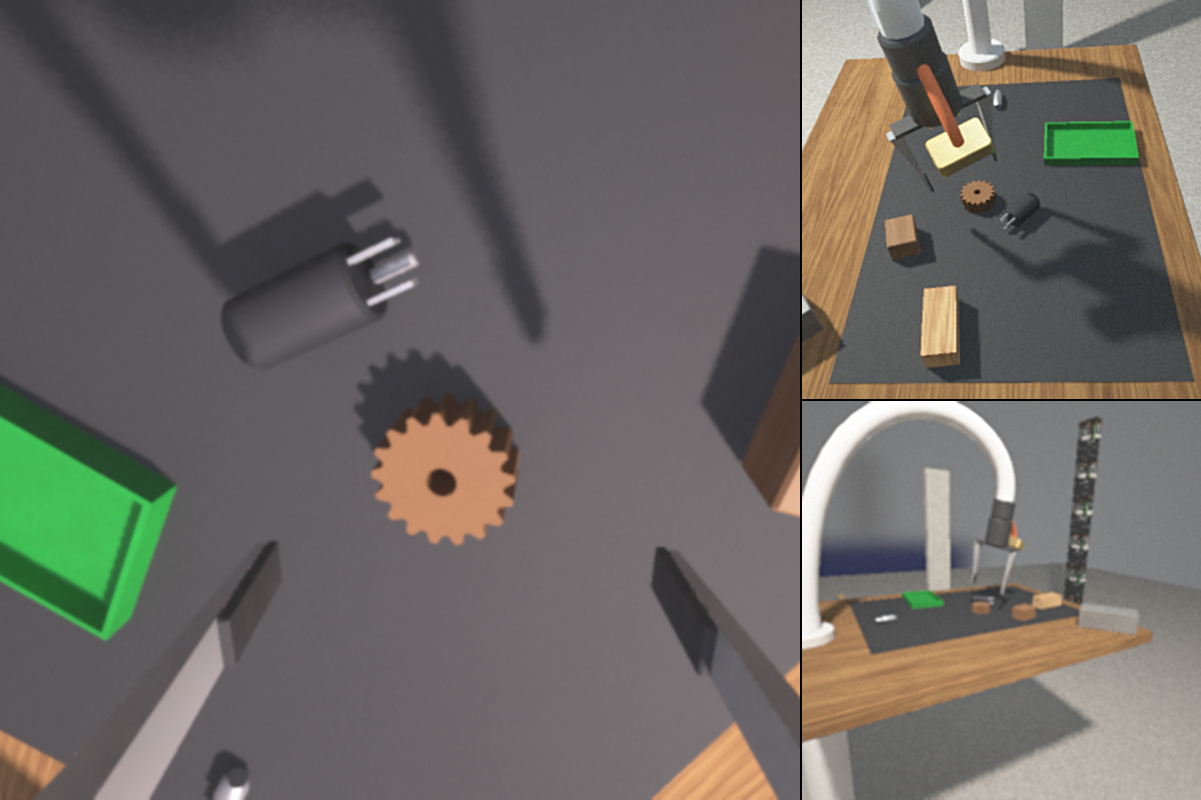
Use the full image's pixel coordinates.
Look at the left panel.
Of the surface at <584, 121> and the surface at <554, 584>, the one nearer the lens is the surface at <584, 121>.
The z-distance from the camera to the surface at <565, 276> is 15.6 centimeters.
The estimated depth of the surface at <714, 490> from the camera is 16.5 centimeters.
